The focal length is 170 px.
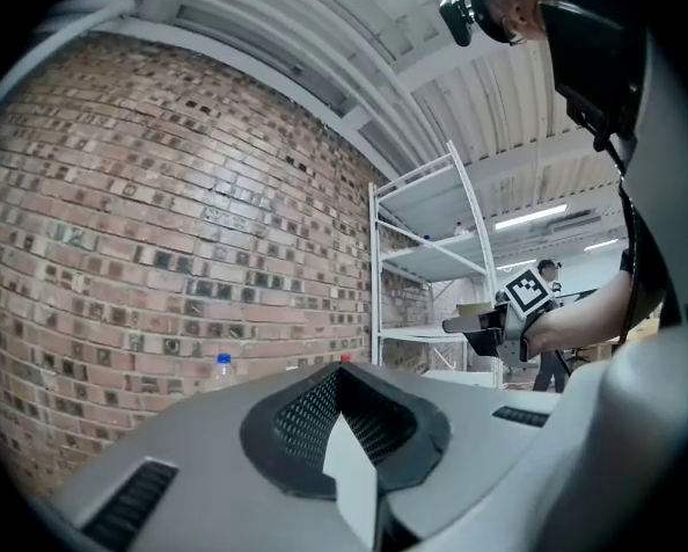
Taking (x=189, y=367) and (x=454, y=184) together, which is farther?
(x=454, y=184)

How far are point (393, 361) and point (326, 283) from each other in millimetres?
735

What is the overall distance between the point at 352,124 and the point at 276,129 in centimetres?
84.9

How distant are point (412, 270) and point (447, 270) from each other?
0.891ft

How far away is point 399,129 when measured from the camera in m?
1.196

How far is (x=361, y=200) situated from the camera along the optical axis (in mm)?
1128

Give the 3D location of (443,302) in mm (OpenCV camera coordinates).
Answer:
(1270, 342, 2073)

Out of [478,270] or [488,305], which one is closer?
[478,270]

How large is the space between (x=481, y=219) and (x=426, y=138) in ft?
4.091

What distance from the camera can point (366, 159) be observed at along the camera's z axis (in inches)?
51.02

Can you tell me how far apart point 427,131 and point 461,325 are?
5.428 ft

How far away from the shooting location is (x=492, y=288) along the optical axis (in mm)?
557

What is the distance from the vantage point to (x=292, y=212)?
2.383 feet

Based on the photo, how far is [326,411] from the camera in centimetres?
8.6

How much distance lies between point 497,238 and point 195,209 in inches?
212.23

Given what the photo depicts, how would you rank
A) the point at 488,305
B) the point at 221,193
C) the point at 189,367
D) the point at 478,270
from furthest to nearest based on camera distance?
1. the point at 488,305
2. the point at 478,270
3. the point at 221,193
4. the point at 189,367

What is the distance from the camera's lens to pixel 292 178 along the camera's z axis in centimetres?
74.8

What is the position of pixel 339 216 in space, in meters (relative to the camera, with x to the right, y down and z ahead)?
(-0.022, -0.334, 0.943)

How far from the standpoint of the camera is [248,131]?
59.8 centimetres

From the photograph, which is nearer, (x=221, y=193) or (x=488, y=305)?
(x=221, y=193)

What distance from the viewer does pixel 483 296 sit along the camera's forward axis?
15.996 ft

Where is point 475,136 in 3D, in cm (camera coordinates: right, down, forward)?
(152.6, -159.1, 138.8)

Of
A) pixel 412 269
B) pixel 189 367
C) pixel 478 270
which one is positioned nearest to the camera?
pixel 189 367
